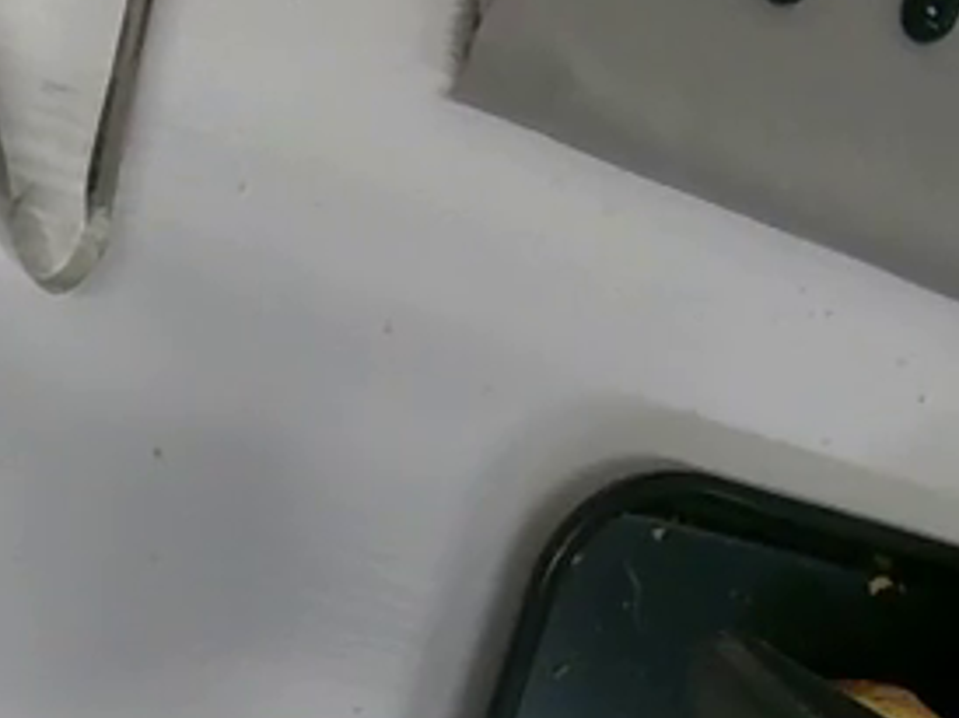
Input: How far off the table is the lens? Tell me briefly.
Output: The lens's height over the table is 311 millimetres.
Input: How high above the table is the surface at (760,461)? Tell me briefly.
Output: The surface at (760,461) is 0 millimetres above the table.
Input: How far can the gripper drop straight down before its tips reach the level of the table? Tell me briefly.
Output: The tool tip's height over the table is 175 millimetres.
